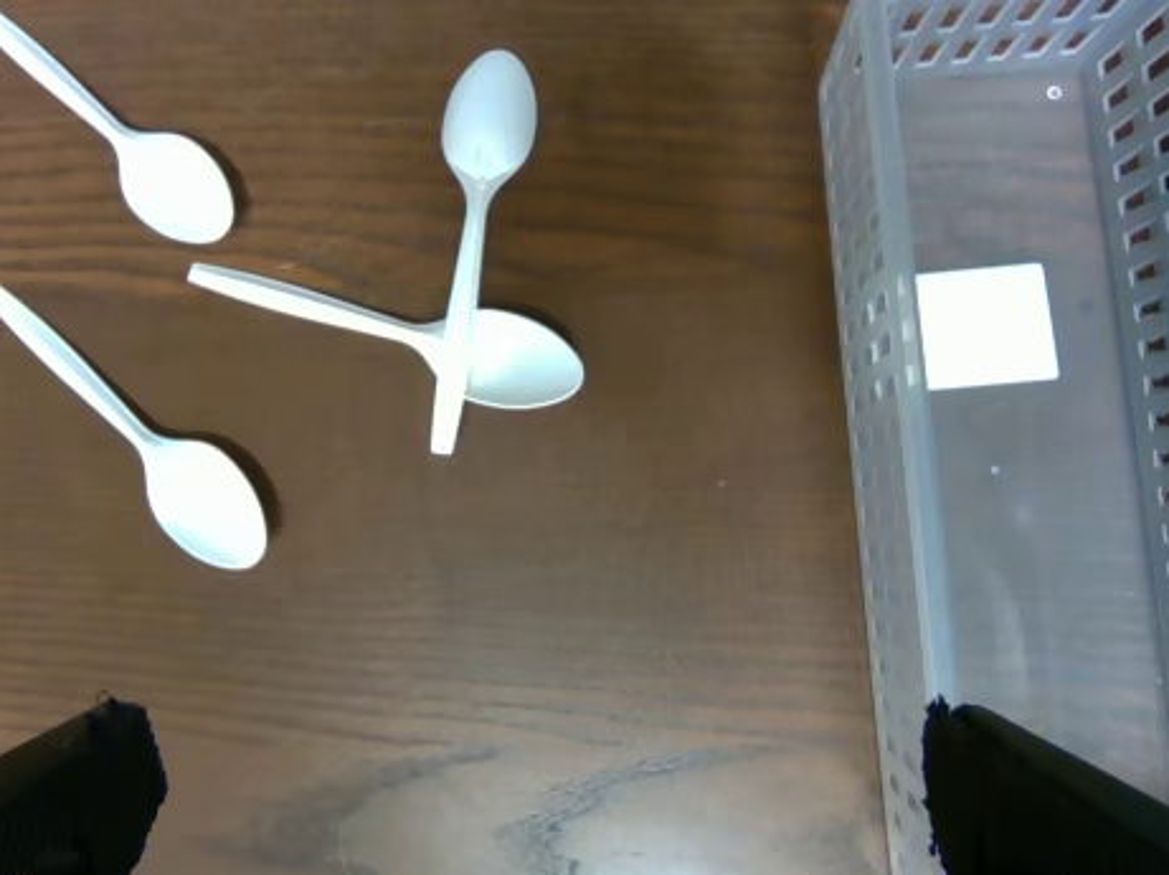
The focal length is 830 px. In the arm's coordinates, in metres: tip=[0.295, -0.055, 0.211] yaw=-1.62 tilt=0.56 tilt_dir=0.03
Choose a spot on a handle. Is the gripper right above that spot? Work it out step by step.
Handle: pixel (49, 346)
Where the gripper would land: (556, 606)
Offset right in the image: about -0.209 m
Offset up in the image: about 0.102 m
Image right, in the arm's axes = (cos(yaw), sin(yaw)) = (cos(-1.62), sin(-1.62)) = (-0.049, -0.999)
Image up, in the arm's axes = (-sin(yaw), cos(yaw)) = (0.999, -0.049)
Move = offset right * image right + offset up * image up = -0.209 * (-0.049, -0.999) + 0.102 * (0.999, -0.049) = (0.112, 0.204) m
New position = tip + move = (0.295, -0.055) + (0.112, 0.204) = (0.407, 0.149) m
Length of the move = sqrt(0.112^2 + 0.204^2) = 0.233 m
Lined up (within 0.02 m)? 0.233 >= 0.02, so no
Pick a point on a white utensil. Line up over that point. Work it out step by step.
White utensil: pixel (201, 493)
Where the gripper would land: (556, 606)
Offset right in the image: about -0.138 m
Offset up in the image: about 0.041 m
Image right, in the arm's axes = (cos(yaw), sin(yaw)) = (cos(-1.62), sin(-1.62)) = (-0.049, -0.999)
Image up, in the arm's axes = (-sin(yaw), cos(yaw)) = (0.999, -0.049)
Move = offset right * image right + offset up * image up = -0.138 * (-0.049, -0.999) + 0.041 * (0.999, -0.049) = (0.048, 0.136) m
New position = tip + move = (0.295, -0.055) + (0.048, 0.136) = (0.343, 0.081) m
Length of the move = sqrt(0.048^2 + 0.136^2) = 0.144 m
Lined up before the move (within 0.02 m)? 0.144 >= 0.02, so no
